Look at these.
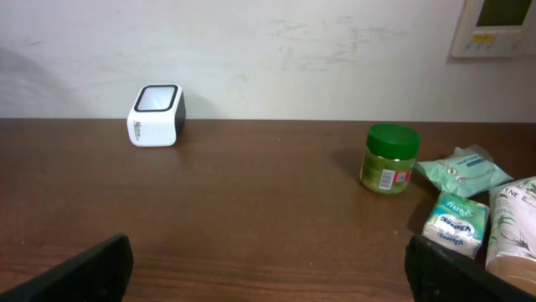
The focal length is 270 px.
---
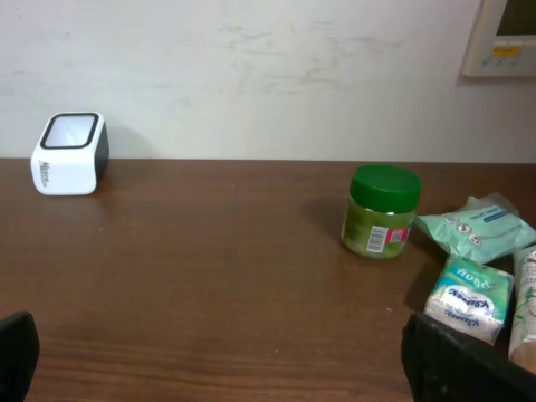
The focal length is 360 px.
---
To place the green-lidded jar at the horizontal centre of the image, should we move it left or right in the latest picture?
left
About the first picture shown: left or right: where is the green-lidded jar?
right
